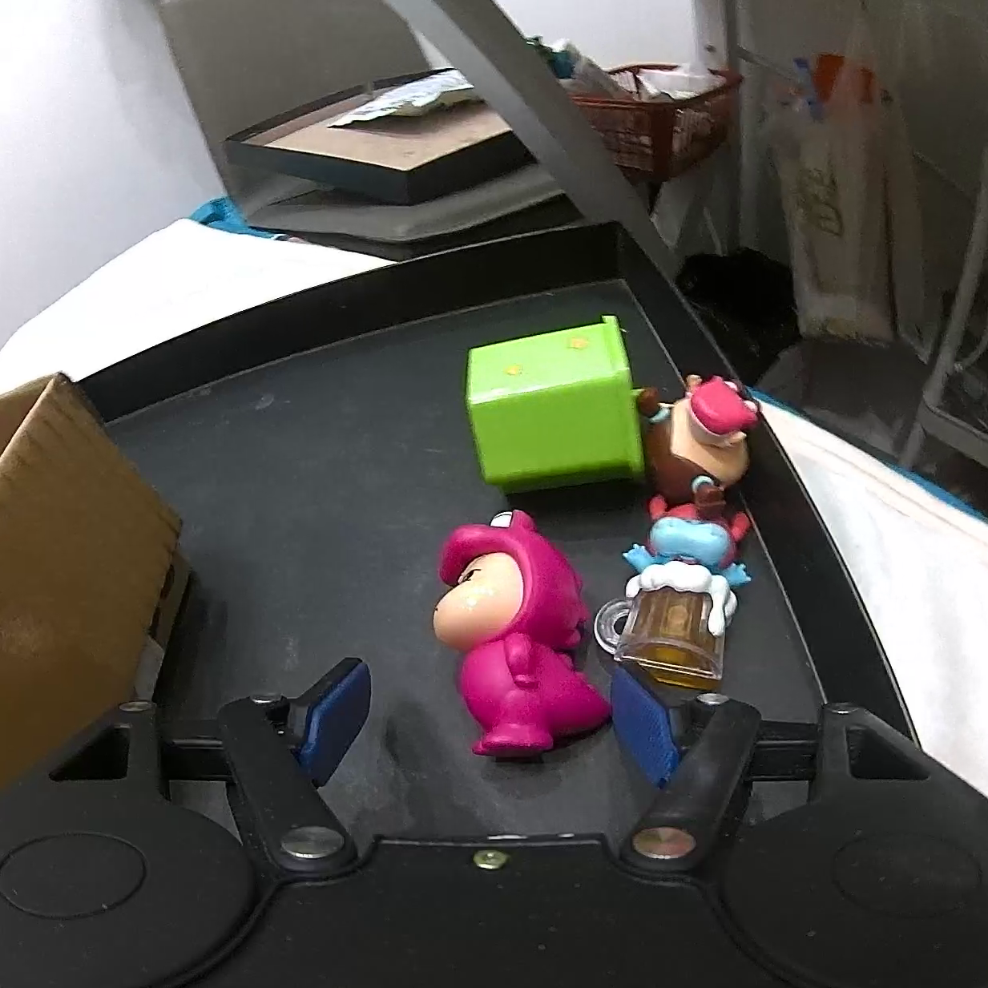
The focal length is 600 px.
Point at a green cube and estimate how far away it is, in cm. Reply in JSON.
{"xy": [550, 401], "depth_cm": 17.3}
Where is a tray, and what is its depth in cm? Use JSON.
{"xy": [305, 437], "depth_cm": 25.4}
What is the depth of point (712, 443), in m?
0.168
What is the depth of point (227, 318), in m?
0.274
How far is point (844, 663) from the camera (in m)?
0.136
